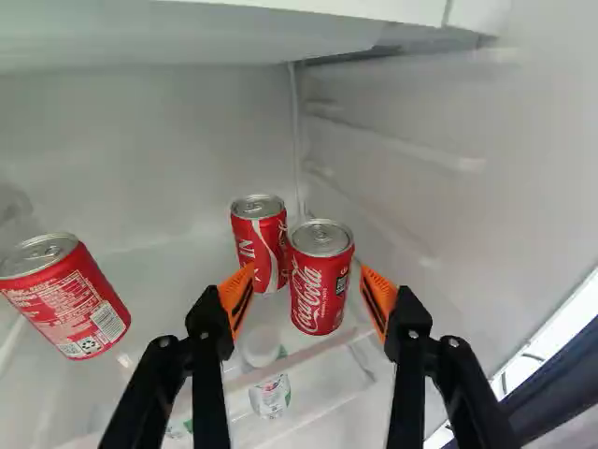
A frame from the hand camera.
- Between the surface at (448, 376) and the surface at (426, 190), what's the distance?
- 137mm.
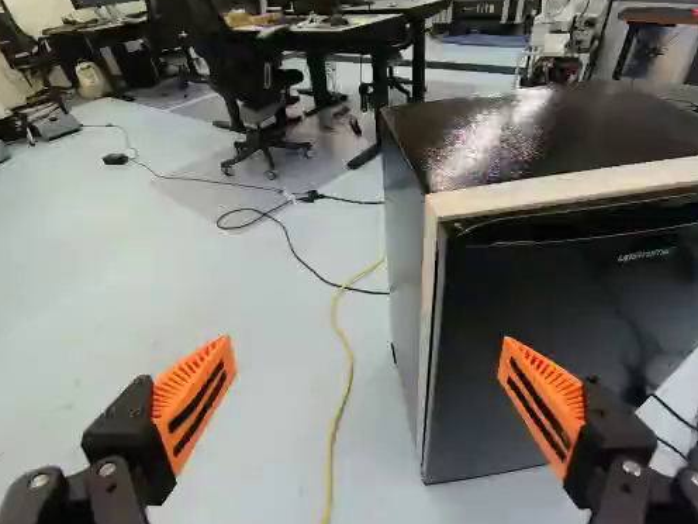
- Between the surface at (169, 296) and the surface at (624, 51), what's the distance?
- 3542mm.
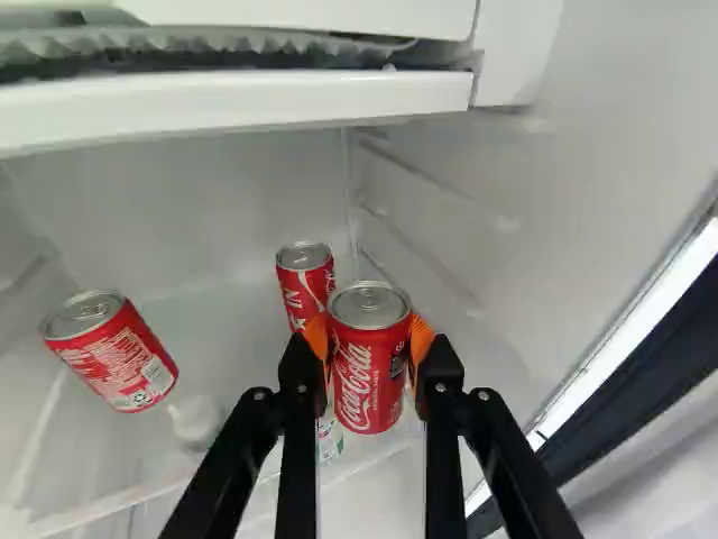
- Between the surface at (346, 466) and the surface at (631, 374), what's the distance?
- 344mm.
